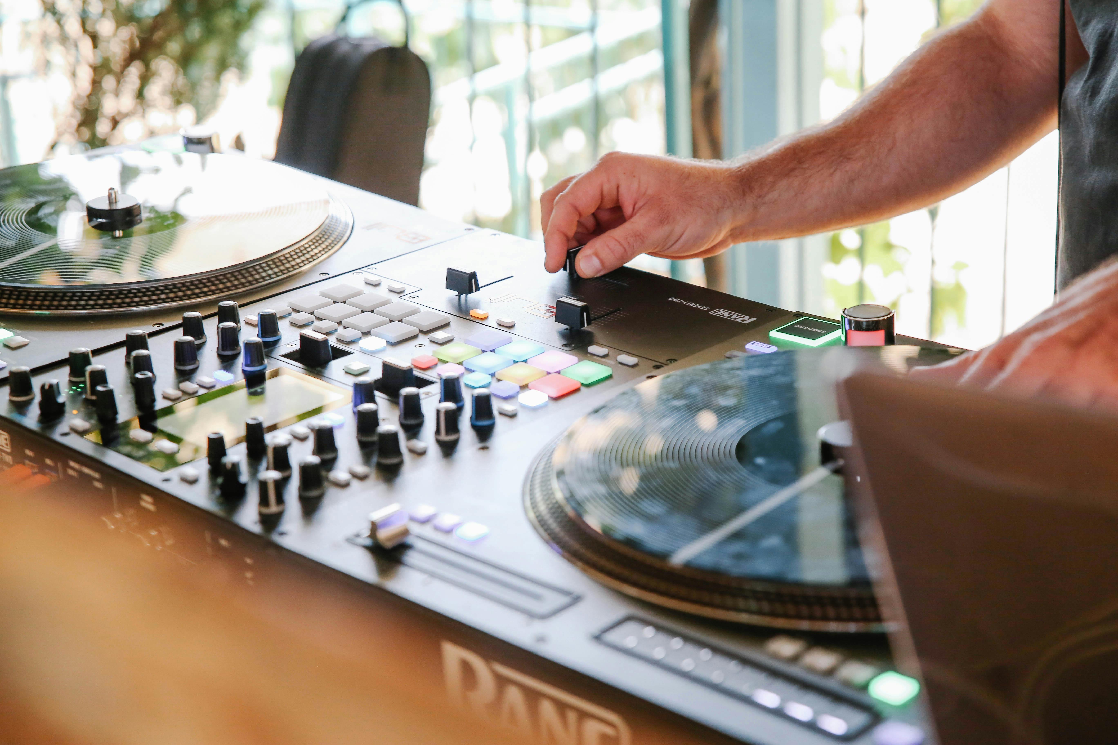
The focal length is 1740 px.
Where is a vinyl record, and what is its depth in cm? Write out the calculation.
Position in the image: (716, 490)
Opposite edges: (528, 490), (843, 494)
Span in pixels = √((843 − 528)² + (494 − 490)²) = 315 px
True span ≈ 10.5 cm
Depth = focal length × true span ÷ span in pixels = 1740 × 10.5 ÷ 315 = 58.0 cm
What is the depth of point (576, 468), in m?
0.602
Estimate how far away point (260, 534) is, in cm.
59.6
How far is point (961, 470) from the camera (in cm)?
44.6
